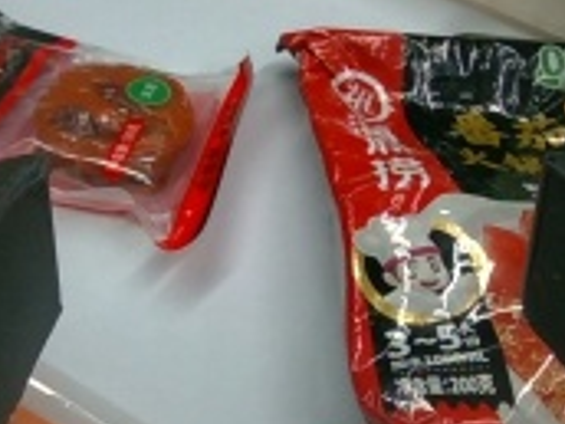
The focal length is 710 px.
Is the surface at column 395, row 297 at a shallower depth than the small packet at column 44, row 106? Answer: Yes.
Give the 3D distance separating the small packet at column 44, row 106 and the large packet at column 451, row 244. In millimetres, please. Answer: It comes to 154 mm.
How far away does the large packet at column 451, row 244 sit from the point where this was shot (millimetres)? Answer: Approximately 214 mm.
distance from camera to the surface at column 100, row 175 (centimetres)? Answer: It's about 24.6 cm away.
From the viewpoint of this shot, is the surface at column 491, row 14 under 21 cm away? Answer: No.
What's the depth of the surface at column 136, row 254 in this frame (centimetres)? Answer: The camera is 24.2 cm from the surface at column 136, row 254.
